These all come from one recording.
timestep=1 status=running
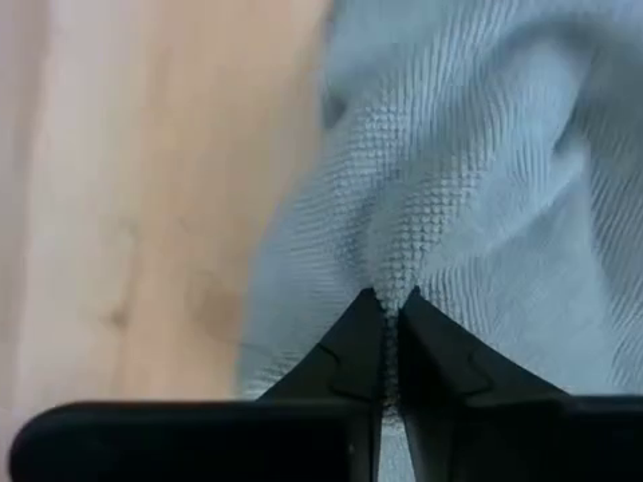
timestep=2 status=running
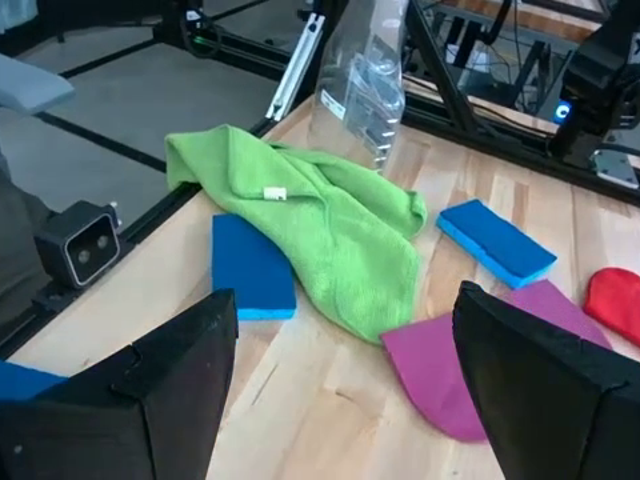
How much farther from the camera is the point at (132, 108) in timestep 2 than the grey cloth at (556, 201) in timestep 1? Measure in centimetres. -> 192.3 cm.
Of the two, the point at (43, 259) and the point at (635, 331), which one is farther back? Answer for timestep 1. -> The point at (43, 259).
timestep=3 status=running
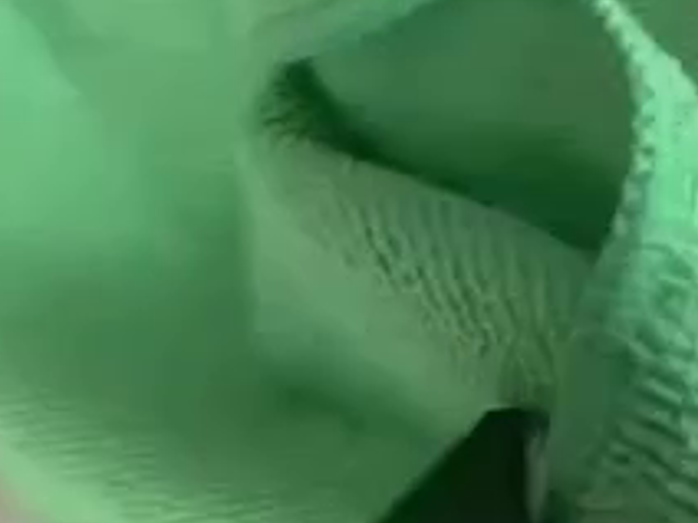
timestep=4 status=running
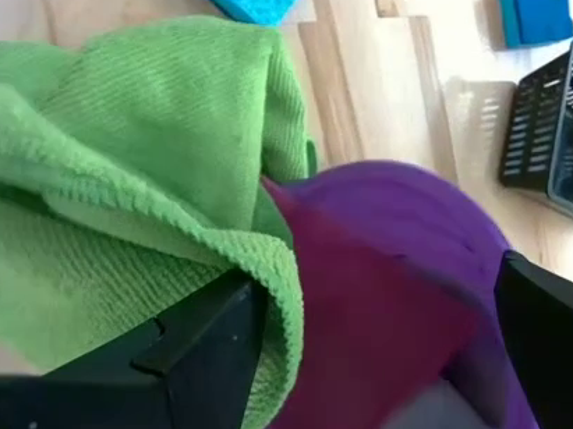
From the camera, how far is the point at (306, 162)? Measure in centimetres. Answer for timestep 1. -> 16.3 cm.
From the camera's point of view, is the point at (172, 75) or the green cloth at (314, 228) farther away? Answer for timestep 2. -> The point at (172, 75).
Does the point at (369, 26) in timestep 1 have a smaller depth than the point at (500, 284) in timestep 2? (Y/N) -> Y.
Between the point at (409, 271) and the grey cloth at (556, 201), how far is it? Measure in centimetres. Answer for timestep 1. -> 6.4 cm.
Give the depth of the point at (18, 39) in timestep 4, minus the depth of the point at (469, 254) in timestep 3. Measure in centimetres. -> 8.8 cm.
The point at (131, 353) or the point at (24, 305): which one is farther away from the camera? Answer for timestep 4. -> The point at (24, 305).
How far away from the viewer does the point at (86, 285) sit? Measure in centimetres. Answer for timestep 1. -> 18.5 cm.
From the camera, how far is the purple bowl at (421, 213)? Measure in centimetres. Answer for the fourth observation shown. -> 17.6 cm.
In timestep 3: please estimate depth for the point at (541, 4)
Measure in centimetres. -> 11.6 cm.
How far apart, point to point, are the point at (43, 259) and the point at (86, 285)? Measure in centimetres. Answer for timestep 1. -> 2.1 cm.
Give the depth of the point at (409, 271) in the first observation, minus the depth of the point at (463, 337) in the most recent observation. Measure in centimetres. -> -6.4 cm.
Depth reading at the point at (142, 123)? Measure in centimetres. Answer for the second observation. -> 198.3 cm.
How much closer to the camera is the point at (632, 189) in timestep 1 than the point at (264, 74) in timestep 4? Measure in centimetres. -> 3.9 cm.
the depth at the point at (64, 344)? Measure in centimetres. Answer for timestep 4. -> 15.9 cm.
